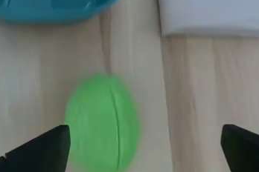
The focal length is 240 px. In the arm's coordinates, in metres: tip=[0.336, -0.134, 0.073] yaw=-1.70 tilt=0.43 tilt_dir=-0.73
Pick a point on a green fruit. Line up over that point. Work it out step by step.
Green fruit: pixel (101, 132)
Going straight down, the gripper lands at: (127, 127)
Error right in the picture ≈ -0.017 m
Error up in the picture ≈ -0.003 m
Picture right, in the arm's axes = (cos(yaw), sin(yaw)) = (cos(-1.70), sin(-1.70)) = (-0.129, -0.992)
Picture up, in the arm's axes = (-sin(yaw), cos(yaw)) = (0.992, -0.129)
Move = error right × picture right + error up × picture up = -0.017 × (-0.129, -0.992) + (-0.003) × (0.992, -0.129) = (-0.001, 0.017) m
New position = tip + move = (0.336, -0.134) + (-0.001, 0.017) = (0.335, -0.117) m
Distance to move = √((-0.001)² + 0.017²) = 0.017 m
Lined up before moving (within 0.02 m)? 0.017 < 0.02, so yes
